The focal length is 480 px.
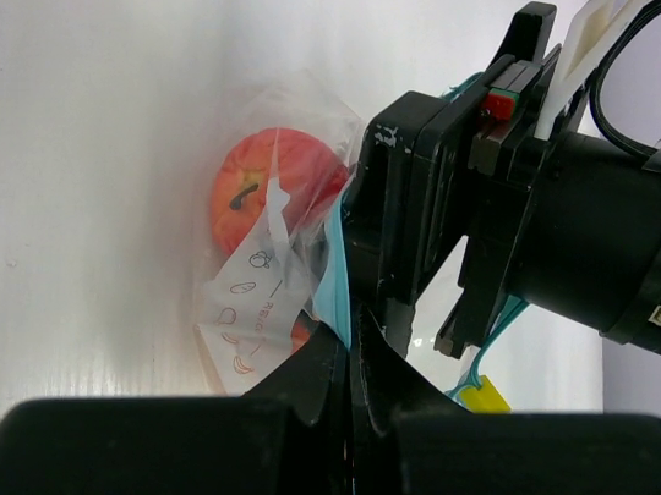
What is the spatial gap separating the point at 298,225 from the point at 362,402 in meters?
0.113

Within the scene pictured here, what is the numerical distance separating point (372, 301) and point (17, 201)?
0.446ft

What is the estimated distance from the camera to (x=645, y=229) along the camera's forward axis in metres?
0.126

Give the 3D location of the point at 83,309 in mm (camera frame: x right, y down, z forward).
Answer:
(-97, 25, 189)

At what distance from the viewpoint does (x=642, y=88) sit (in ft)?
2.219

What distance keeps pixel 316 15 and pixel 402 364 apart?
253 millimetres

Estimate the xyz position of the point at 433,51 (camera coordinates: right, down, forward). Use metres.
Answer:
(0.082, -0.155, 0.376)

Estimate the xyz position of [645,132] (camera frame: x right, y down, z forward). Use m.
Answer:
(0.452, -0.165, 0.668)

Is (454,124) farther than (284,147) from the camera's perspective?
No

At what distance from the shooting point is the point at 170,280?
8.47 inches

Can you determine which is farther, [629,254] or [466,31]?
[466,31]

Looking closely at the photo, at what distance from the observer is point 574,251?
132mm

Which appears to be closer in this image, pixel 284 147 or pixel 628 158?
pixel 628 158

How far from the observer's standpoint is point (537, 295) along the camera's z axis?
0.145m

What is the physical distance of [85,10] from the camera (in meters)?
0.195

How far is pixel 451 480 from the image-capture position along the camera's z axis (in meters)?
0.030

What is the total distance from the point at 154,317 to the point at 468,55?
0.349 m

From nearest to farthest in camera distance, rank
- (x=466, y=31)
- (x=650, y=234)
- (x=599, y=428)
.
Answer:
(x=599, y=428)
(x=650, y=234)
(x=466, y=31)

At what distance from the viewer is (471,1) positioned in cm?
42.5

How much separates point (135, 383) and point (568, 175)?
182 millimetres

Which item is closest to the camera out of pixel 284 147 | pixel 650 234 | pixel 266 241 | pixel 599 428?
pixel 599 428

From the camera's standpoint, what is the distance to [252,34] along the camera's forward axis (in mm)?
253

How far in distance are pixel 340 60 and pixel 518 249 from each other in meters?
0.208
